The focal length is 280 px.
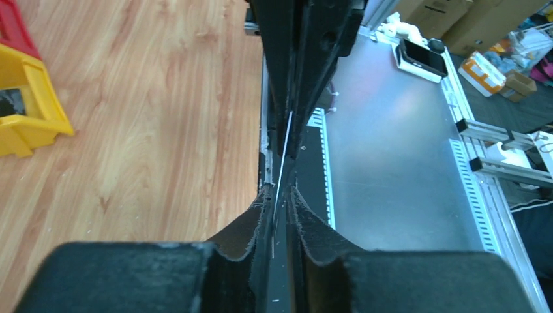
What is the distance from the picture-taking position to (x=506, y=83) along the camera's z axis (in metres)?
2.52

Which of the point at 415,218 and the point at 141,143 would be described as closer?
the point at 141,143

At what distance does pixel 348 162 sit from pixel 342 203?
0.287ft

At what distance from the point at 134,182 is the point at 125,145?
59 mm

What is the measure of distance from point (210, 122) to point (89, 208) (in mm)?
210

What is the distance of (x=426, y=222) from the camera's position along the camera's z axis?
0.53 metres

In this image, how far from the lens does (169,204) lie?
1.266 ft

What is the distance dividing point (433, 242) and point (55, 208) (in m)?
0.59

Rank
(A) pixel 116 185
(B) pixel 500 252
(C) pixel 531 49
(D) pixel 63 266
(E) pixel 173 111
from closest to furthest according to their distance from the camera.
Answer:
(D) pixel 63 266, (A) pixel 116 185, (E) pixel 173 111, (B) pixel 500 252, (C) pixel 531 49

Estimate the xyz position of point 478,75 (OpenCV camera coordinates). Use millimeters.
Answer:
(1741, -742, 2458)

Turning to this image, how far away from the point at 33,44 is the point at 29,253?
28.0 centimetres

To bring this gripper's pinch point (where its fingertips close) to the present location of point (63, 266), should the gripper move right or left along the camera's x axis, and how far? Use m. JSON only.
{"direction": "left", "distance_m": 0.023}

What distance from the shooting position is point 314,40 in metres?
0.14

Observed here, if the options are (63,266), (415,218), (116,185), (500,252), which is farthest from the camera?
(500,252)

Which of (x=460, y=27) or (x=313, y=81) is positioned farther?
(x=460, y=27)

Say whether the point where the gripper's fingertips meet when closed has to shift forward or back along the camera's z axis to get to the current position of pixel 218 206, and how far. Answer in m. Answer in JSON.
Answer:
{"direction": "forward", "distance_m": 0.259}

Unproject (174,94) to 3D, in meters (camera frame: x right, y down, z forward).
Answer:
(-0.177, -0.107, 0.464)

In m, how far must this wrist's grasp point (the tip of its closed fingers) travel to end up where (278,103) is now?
0.05

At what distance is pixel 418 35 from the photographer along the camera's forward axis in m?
0.81

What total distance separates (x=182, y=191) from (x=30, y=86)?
25.2 cm

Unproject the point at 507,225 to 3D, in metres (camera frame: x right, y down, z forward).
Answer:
(0.496, 0.145, 0.611)

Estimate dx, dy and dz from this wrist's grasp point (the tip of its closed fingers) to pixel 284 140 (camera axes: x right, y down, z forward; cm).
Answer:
(0.3, -2.9, 2.8)

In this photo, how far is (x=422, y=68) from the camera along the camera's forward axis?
2.427ft

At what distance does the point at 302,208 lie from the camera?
0.11 meters

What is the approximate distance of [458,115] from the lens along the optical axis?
28.43 inches

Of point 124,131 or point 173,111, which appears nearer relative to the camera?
point 124,131

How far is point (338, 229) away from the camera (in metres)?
0.46
